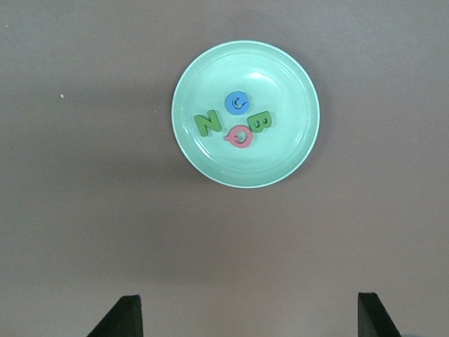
Operator: Point to a mint plate.
Robot: (x=189, y=141)
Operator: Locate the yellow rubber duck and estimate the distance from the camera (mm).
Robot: I can't see the yellow rubber duck here.
